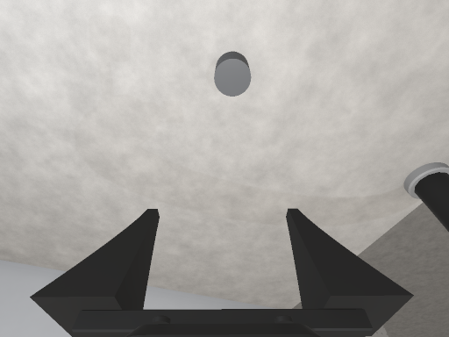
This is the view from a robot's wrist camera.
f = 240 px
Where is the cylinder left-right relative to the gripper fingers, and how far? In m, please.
0.015 meters right
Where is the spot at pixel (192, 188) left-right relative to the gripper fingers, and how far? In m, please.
0.071 meters left
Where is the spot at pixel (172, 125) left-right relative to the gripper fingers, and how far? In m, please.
0.096 meters left
